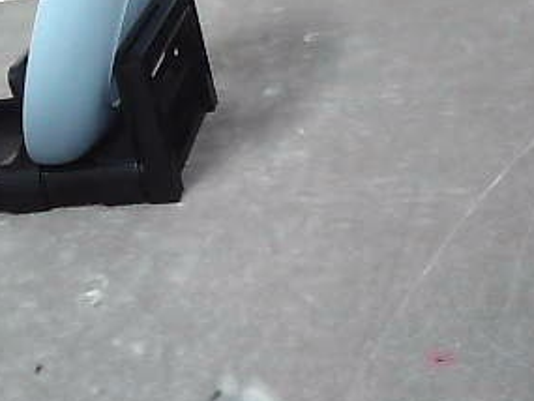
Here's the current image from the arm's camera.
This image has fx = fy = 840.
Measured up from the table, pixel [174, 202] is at 0.0 cm.
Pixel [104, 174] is 1.6 cm above the table.
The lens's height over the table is 21.5 cm.
